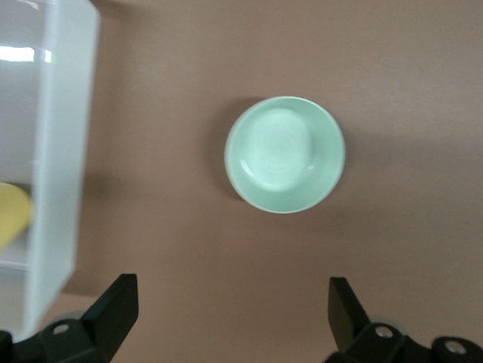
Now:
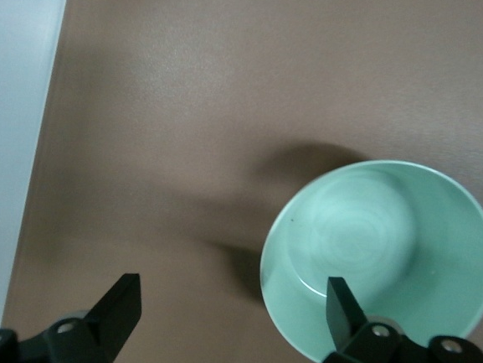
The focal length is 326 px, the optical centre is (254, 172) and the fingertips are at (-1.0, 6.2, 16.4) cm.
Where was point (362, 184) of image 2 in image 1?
[276, 116]
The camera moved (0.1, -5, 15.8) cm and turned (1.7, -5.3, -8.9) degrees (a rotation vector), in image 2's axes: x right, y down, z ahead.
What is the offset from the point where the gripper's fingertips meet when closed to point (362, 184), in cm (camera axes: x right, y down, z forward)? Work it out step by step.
Same point in image 1: (276, 116)
Lens distortion: small
With the camera's turn undone = (276, 116) rotated by (-1.7, 5.3, 8.9) degrees = (314, 132)
Parallax in y = 132 - 184 = -52 px
Pixels from centre = 132 - 172 = -40 px
Depth = (focal length · move down - pixels from centre · move ahead) / parallax = (326 · (-5) - (-40) · 15.8) / (-52) = (-1630 - (-632)) / (-52) = -998 / (-52) = 19.2 cm
Right of the camera = (x - centre x) · depth / focal length = (362 - 254) · 19.2 / 326 = 6.4 cm
Down from the camera = (y - centre y) · depth / focal length = (184 - 172) · 19.2 / 326 = 0.7 cm
From the fingertips = (right, down, depth) - fingertips = (6.4, 0.7, 19.2) - (-1.0, 6.2, 16.4) = (7.4, -5.5, 2.8) cm
Would the fingertips close on that exact spot? no
